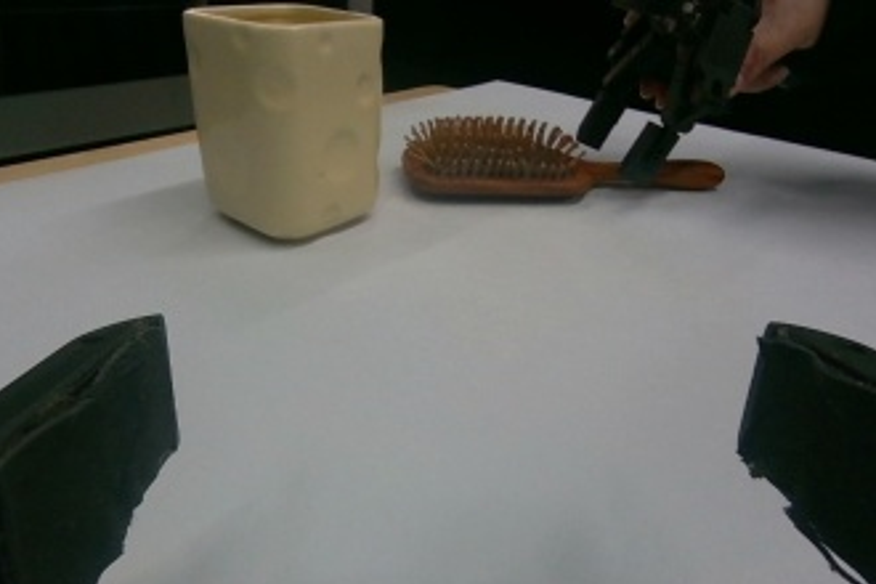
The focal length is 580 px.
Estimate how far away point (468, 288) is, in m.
0.294
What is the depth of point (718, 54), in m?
0.342
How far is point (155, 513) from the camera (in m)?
0.173
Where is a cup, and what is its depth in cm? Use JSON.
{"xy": [285, 59], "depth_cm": 26.6}
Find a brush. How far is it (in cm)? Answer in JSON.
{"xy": [492, 155], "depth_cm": 39.9}
